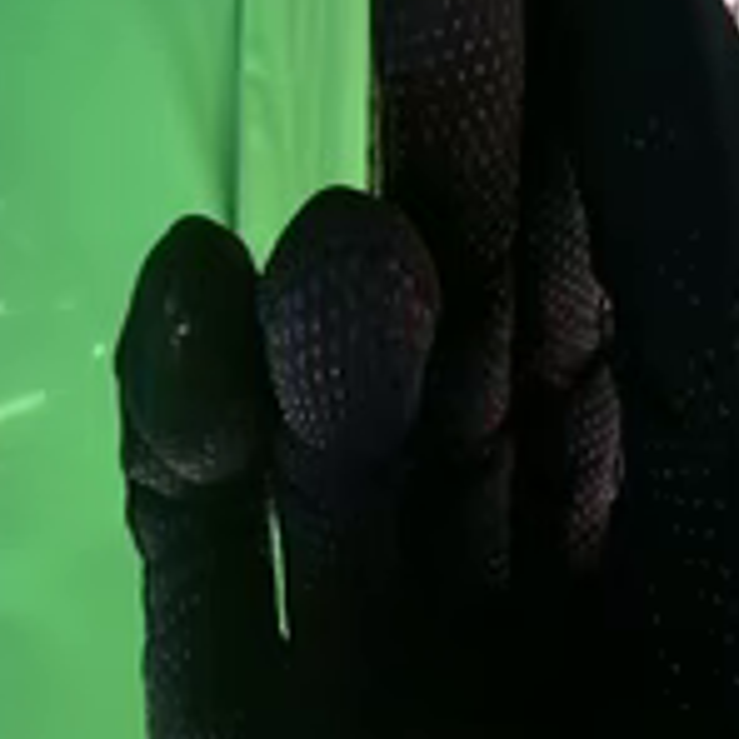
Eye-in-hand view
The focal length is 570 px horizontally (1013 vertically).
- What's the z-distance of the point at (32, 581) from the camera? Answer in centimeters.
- 114.3 centimeters.
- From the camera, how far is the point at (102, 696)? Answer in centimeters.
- 125.6 centimeters.
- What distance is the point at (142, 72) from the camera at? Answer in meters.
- 1.073 meters.
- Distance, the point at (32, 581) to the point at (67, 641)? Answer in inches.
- 4.1 inches.
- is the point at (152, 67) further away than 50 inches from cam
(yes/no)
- No.
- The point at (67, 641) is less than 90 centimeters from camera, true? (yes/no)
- No.
